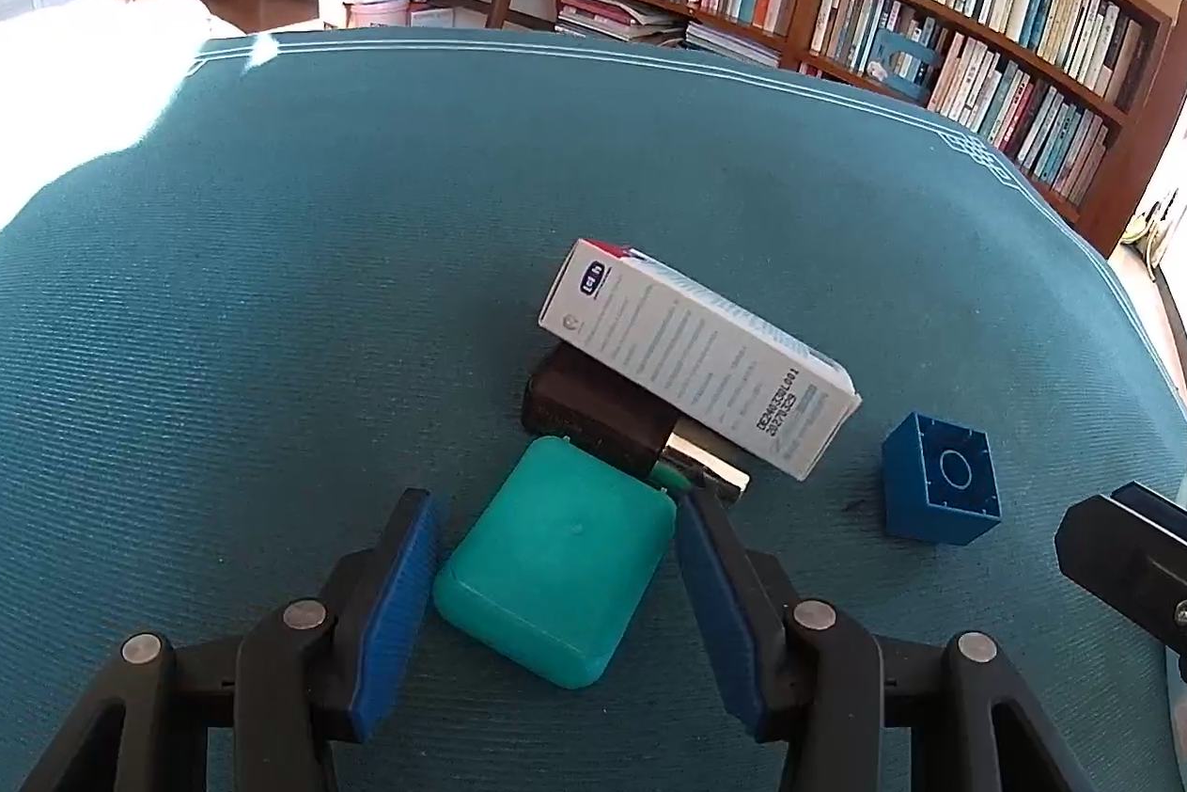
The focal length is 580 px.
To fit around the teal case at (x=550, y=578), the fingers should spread 1.4 in.
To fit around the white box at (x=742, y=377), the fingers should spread 1.0 in.
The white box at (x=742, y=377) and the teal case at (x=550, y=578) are 2.3 in apart.
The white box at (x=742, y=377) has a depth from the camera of 4.8 in.
